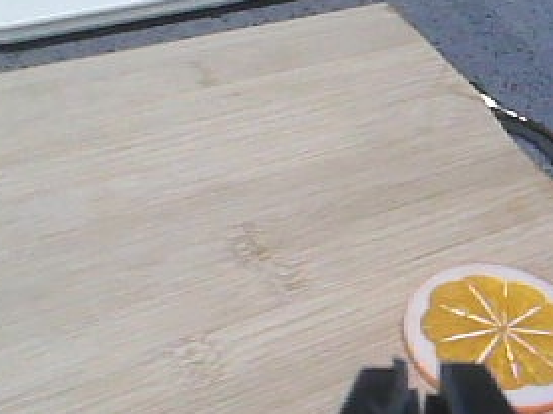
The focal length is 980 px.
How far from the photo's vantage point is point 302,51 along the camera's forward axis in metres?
0.41

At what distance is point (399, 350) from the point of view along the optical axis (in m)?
0.29

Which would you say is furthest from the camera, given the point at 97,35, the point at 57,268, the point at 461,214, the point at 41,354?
the point at 97,35

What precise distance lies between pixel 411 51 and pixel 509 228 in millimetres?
112

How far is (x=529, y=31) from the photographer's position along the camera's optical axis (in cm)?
45.9

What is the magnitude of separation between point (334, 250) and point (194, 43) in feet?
0.43

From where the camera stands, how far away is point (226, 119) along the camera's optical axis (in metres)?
0.37

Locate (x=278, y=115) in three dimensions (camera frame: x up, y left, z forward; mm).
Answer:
(35, -1, 377)

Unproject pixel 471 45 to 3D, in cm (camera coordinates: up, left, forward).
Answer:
(7.5, -9.0, 44.8)

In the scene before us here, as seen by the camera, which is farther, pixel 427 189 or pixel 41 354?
pixel 427 189

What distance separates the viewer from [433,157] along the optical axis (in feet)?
1.18

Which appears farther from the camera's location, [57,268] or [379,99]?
[379,99]

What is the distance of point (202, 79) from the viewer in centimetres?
39.3

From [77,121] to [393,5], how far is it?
6.92 inches

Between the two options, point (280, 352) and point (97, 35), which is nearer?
point (280, 352)

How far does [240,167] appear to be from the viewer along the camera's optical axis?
0.35 meters

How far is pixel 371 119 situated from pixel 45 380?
0.16m

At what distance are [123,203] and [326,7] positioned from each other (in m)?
0.18

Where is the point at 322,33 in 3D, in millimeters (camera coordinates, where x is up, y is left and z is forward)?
(74, -20, 421)

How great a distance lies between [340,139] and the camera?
0.37 m

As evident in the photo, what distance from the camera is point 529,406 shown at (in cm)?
27.3

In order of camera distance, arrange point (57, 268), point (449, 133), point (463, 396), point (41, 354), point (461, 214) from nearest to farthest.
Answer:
point (463, 396) < point (41, 354) < point (57, 268) < point (461, 214) < point (449, 133)

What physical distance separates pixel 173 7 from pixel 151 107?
0.08m
